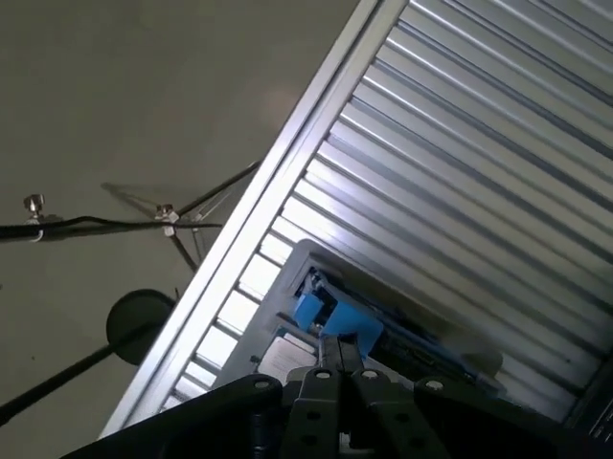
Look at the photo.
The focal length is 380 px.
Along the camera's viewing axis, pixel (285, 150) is 344 mm out.
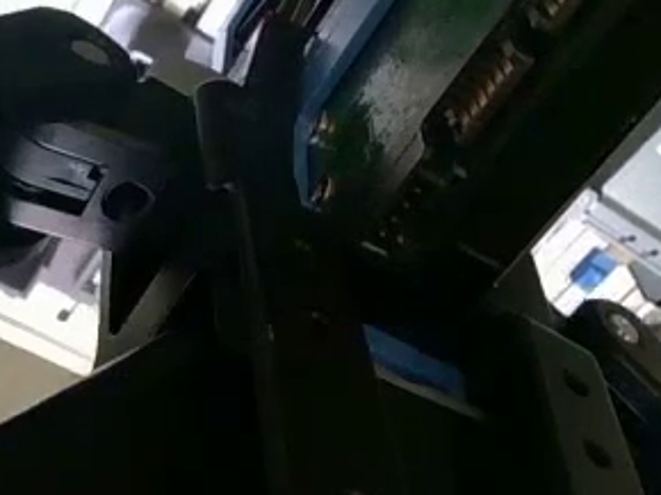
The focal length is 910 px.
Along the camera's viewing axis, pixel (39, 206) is 105 mm out.
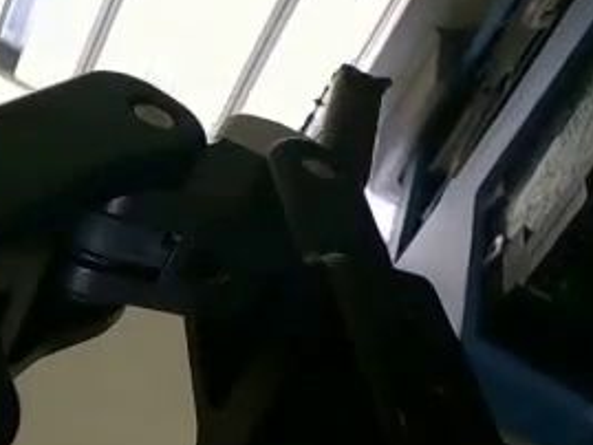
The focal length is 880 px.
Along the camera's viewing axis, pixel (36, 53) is 258 mm out.
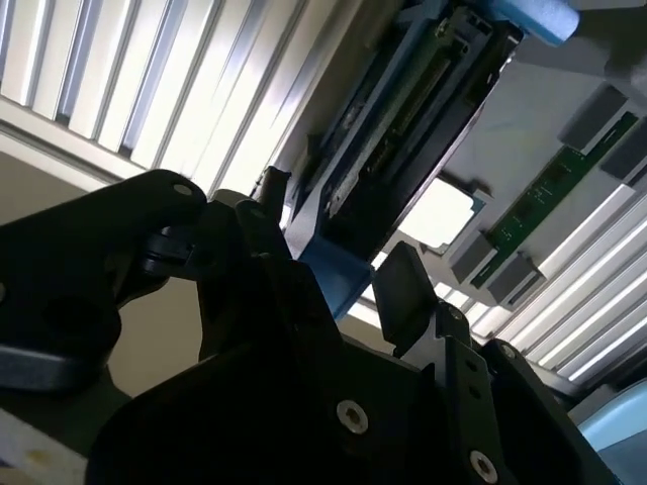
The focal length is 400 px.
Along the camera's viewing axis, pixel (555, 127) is 242 mm out.
